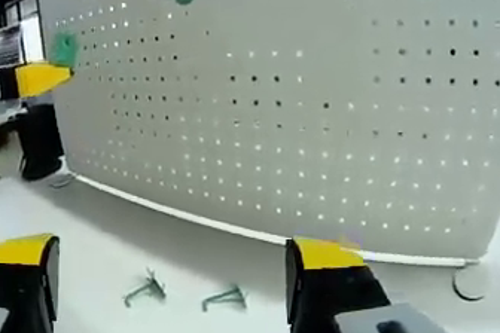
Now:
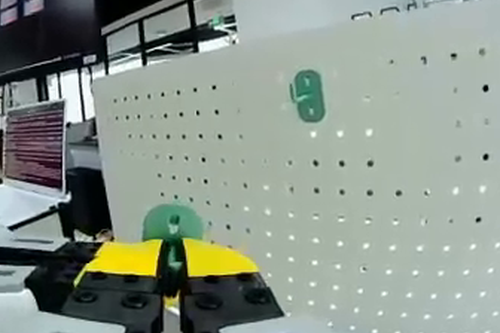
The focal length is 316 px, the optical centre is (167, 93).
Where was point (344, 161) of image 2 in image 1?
[208, 30]
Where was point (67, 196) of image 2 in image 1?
[23, 108]
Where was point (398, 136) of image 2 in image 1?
[245, 8]
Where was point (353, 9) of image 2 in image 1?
out of view
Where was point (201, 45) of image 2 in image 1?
out of view
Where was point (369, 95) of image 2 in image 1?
out of view
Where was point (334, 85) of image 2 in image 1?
out of view
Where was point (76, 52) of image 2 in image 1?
out of view
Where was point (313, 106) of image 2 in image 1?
out of view
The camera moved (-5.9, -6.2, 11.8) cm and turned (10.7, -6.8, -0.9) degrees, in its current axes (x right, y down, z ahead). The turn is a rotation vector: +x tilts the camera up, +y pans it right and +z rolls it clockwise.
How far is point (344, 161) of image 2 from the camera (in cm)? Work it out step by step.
Match in image 1: (208, 30)
Lens distortion: too large to triangulate
Depth ≈ 23.0 cm
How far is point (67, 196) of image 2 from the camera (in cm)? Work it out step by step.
Match in image 1: (23, 108)
Lens distortion: too large to triangulate
Depth ≈ 70.6 cm
